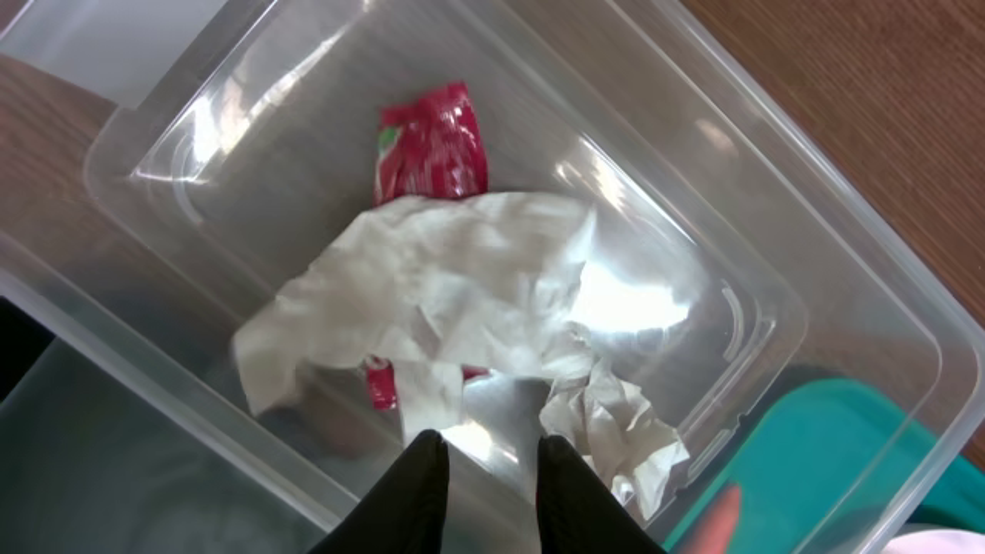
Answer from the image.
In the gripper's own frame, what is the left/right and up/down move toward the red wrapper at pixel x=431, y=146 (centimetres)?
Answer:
2.5 centimetres left, then 3.0 centimetres up.
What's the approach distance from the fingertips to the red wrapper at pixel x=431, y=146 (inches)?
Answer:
5.5 inches.
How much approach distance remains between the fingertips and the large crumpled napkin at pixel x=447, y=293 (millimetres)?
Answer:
106 millimetres.
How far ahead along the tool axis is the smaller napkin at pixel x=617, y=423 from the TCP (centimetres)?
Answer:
9.6 centimetres.
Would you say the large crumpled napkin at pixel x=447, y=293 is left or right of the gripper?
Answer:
Left.
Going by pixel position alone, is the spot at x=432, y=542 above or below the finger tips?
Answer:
Below.
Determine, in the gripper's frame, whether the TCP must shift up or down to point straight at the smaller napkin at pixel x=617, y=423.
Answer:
Down.
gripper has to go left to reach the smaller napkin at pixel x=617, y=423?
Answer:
Nope.
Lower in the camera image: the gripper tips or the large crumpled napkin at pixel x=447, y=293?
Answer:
The gripper tips.
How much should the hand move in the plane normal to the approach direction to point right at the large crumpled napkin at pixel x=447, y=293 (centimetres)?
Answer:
1.8 centimetres left, then 2.1 centimetres down.
